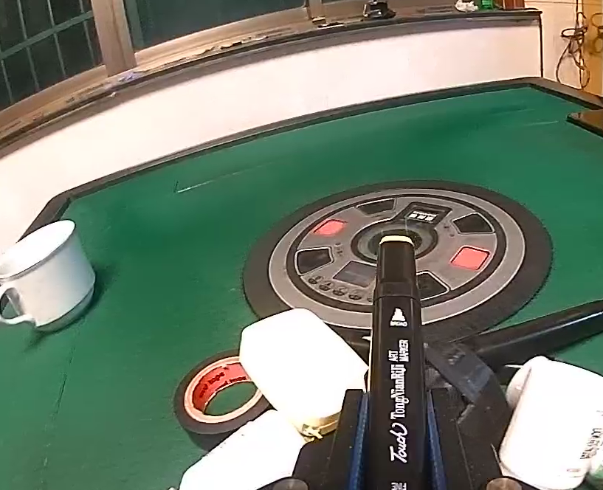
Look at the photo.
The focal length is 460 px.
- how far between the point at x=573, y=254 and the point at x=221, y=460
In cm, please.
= 26.1
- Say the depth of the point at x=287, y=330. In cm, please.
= 22.0
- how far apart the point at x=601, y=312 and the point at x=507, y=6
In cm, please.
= 149.9
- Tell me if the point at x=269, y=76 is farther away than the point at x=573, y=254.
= Yes.
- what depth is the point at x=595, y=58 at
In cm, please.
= 137.1
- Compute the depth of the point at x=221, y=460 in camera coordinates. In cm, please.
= 16.5
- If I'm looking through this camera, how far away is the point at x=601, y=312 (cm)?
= 20.3
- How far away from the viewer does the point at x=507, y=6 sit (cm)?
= 130.5
